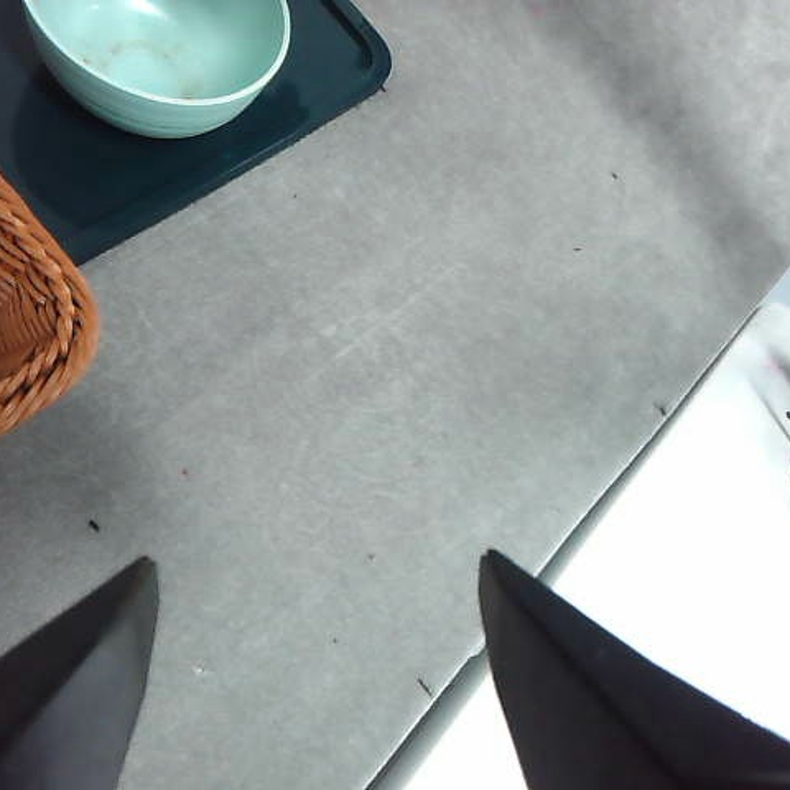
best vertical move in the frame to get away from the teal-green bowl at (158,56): down
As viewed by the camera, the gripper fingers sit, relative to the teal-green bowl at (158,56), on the right.
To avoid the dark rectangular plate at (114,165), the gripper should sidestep right.
